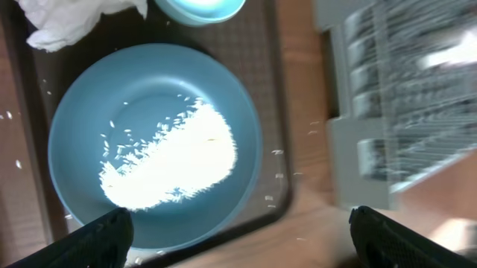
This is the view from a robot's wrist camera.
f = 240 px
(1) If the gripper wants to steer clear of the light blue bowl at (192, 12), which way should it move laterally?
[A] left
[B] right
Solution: B
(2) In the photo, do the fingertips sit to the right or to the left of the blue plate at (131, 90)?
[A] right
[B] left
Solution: A
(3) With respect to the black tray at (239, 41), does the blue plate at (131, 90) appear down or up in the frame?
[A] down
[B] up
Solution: A
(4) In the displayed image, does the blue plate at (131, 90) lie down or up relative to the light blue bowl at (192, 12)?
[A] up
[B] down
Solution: B
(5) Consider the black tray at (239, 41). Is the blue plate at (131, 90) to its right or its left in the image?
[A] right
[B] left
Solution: B
